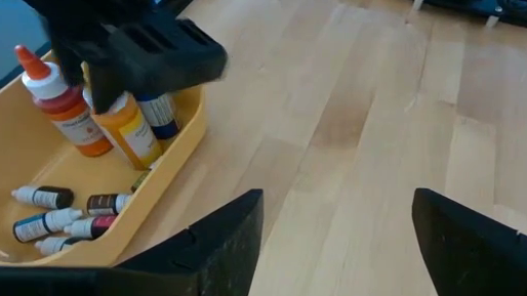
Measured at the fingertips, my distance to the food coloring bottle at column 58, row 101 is 257mm.
